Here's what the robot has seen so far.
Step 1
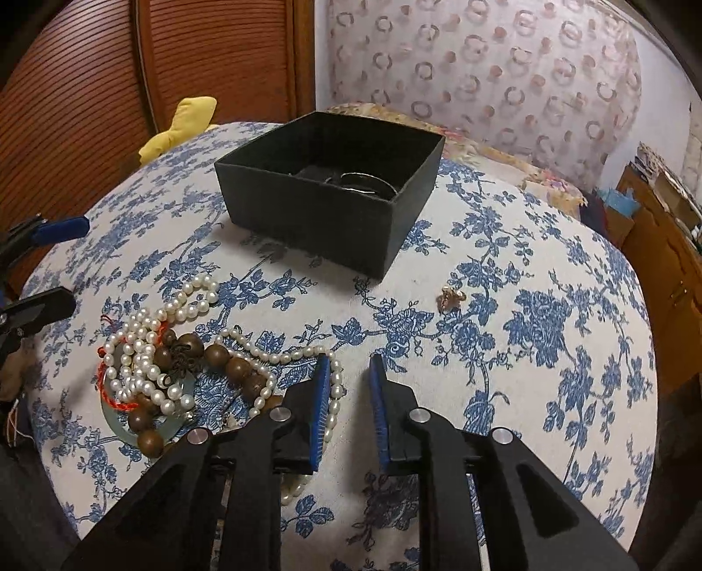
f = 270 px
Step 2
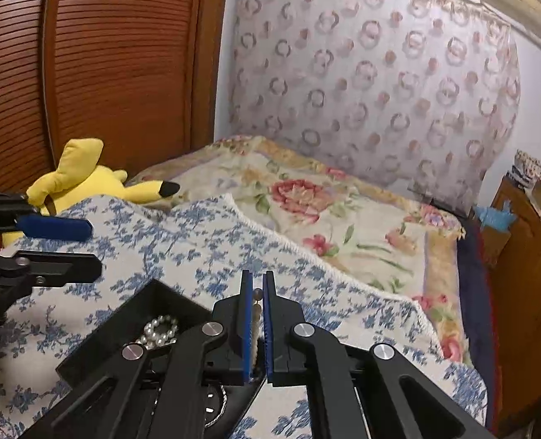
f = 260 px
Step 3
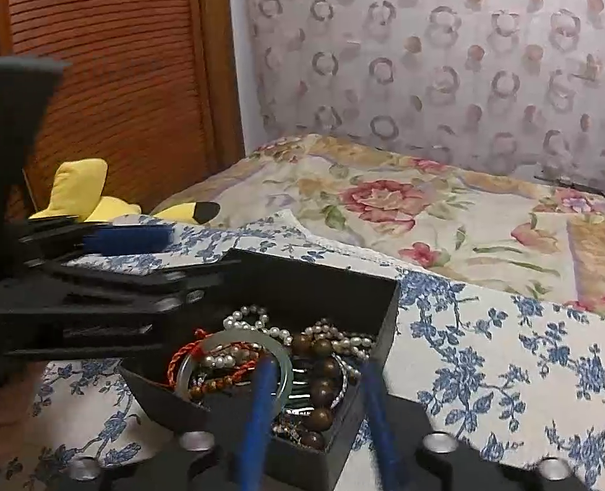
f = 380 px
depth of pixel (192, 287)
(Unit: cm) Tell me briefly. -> 16.0 cm from the camera.
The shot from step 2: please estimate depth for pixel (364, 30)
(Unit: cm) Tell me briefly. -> Its depth is about 134.4 cm.
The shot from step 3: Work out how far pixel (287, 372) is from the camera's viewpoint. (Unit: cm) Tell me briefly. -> Depth: 20.9 cm.
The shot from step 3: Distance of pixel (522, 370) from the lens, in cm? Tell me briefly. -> It's about 22.6 cm away.
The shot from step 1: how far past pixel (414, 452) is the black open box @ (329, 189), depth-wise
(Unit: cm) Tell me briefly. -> Just about 6.1 cm.
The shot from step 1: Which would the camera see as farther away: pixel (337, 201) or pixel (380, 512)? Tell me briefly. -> Pixel (337, 201) is the more distant one.
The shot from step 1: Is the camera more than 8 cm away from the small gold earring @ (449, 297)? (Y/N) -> Y
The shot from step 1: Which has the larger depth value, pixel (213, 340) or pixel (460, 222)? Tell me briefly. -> That's pixel (460, 222).
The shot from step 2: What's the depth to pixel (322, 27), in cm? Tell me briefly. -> 144.8 cm, roughly.
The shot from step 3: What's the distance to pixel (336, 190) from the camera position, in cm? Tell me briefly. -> Estimated at 116.9 cm.
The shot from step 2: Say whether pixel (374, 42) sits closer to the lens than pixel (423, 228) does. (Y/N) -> N
